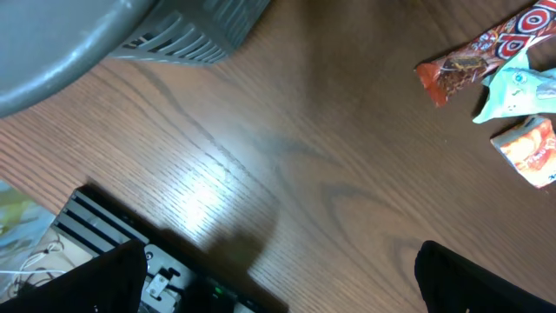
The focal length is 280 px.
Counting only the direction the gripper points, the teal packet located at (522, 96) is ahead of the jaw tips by 211 millimetres.
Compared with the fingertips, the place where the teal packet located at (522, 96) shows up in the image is higher.
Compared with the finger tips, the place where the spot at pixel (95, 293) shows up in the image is lower.
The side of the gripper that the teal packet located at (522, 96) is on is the right.
